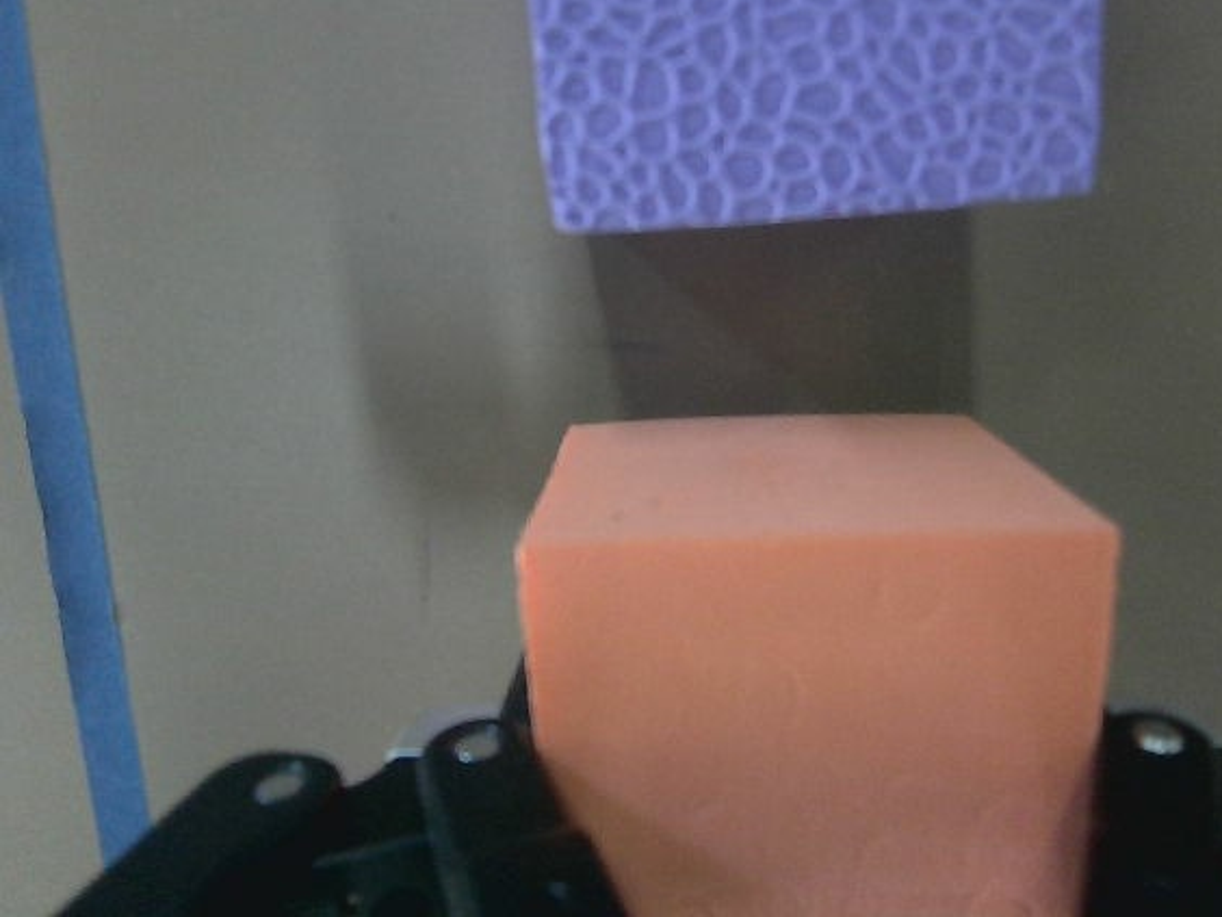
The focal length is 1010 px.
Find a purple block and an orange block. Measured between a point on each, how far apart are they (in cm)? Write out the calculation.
Purple block: pixel (768, 48), depth ≈ 10.2 cm
Orange block: pixel (815, 634), depth ≈ 10.7 cm
Gap in the image plane ≈ 6.0 cm
Depth gap = 10.7 − 10.2 = 0.5 cm
Straight-line distance = √(gap in the image plane² + depth gap²) = √(6.0² + 0.5²) = 6.0 cm
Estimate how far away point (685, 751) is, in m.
0.109
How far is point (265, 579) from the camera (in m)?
0.179
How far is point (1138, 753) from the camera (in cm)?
10.7
